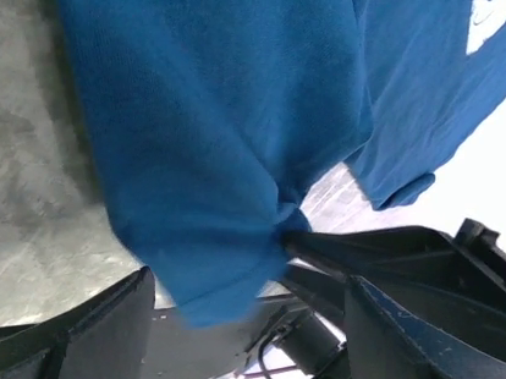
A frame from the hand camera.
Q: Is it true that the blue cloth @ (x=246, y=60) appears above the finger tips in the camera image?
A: Yes.
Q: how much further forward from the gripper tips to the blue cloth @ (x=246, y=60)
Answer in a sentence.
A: In the gripper's forward direction, the gap from the tips to the blue cloth measures 0.063 m.
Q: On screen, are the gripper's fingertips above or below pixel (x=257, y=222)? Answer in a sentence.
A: The gripper's fingertips appear below pixel (x=257, y=222) in the image.
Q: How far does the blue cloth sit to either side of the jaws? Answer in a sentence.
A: With respect to the gripper tips, the lateral displacement of the blue cloth is 0.002 m left.
